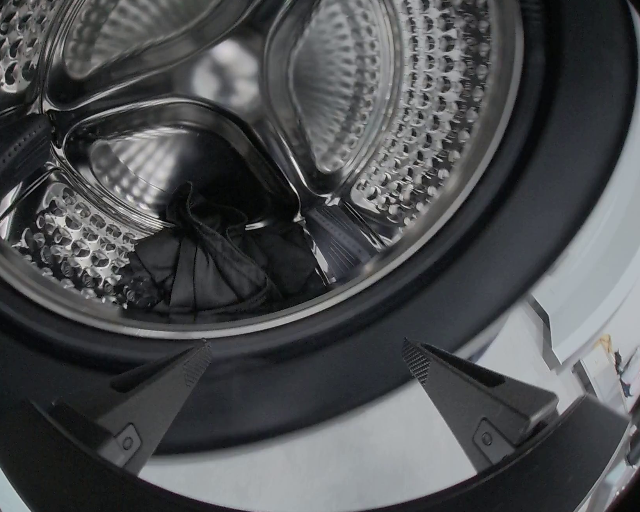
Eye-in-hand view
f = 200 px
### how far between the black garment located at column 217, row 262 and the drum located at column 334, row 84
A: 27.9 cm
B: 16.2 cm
A

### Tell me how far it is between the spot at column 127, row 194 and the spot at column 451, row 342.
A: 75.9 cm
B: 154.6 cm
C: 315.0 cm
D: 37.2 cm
D

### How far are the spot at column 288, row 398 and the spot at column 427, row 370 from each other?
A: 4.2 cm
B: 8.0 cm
B

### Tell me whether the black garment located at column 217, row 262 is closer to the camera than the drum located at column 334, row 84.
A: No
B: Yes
B

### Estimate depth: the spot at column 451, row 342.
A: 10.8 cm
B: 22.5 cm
A

